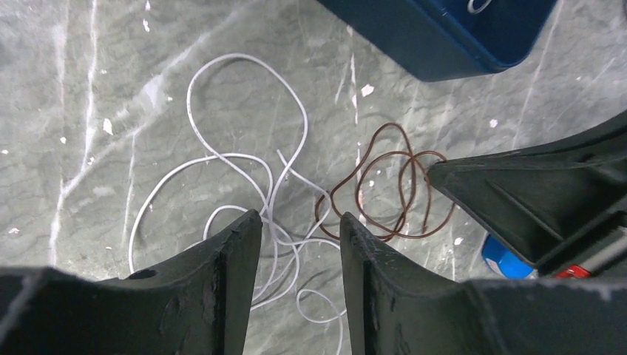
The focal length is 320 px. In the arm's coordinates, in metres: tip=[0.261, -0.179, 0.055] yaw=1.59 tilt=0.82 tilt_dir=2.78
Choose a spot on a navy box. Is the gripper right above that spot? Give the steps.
Navy box: pixel (449, 44)
Spot straight below the gripper: (274, 198)
Offset right in the picture ≈ 0.075 m
Offset up in the picture ≈ 0.083 m
Picture right, in the arm's axes = (cos(yaw), sin(yaw)) = (cos(1.59), sin(1.59)) = (-0.019, 1.000)
Picture up, in the arm's axes = (-sin(yaw), cos(yaw)) = (-1.000, -0.019)
Move = offset right · picture right + offset up · picture up = 0.075 · (-0.019, 1.000) + 0.083 · (-1.000, -0.019) = (-0.084, 0.073) m
New position = tip + move = (0.261, -0.179) + (-0.084, 0.073) = (0.177, -0.106) m
Distance to move = √((-0.084)² + 0.073²) = 0.111 m
Lined up (within 0.02 m)? 0.111 ≥ 0.02, so no
